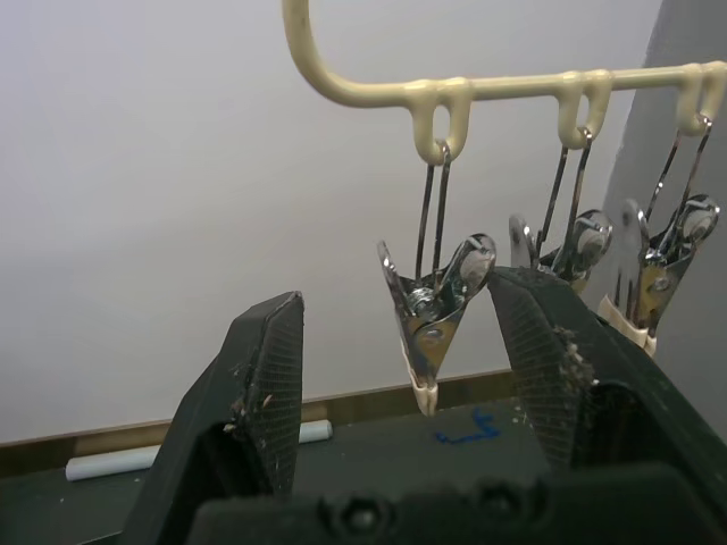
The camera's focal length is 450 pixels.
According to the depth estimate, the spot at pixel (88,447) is eight hundred forty-eight millimetres from the camera.
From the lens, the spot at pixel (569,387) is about sixty-seven millimetres away.
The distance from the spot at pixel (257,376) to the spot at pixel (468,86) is one hundred thirty-six millimetres.
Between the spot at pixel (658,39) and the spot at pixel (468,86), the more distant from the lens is the spot at pixel (658,39).
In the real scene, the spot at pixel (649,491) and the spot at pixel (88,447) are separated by one thousand twenty-two millimetres, point to point.
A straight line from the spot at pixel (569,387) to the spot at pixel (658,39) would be seven hundred seventy-five millimetres long.
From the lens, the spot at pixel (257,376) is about seventy-one millimetres away.
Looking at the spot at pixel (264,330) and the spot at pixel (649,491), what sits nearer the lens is the spot at pixel (649,491).
